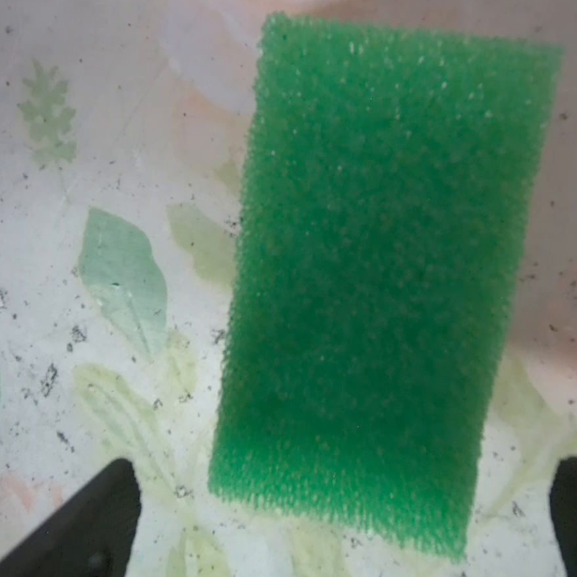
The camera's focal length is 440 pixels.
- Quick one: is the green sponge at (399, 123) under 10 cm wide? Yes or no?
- Yes
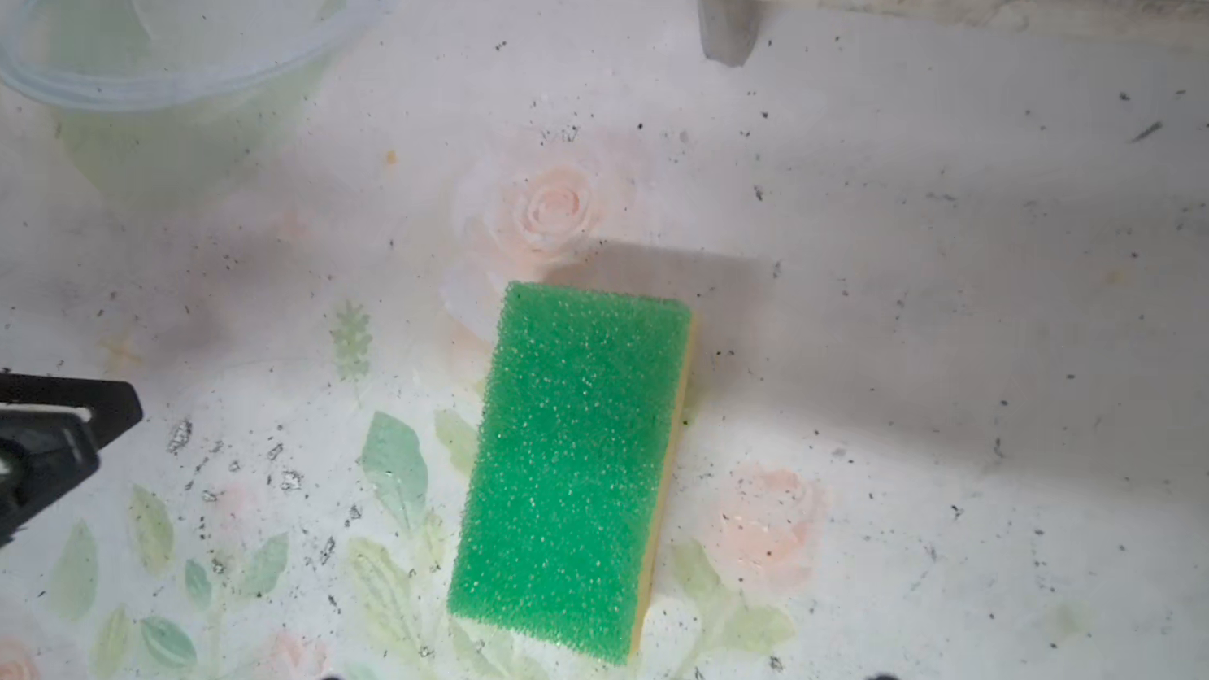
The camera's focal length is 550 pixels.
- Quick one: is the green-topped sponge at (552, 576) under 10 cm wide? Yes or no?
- Yes
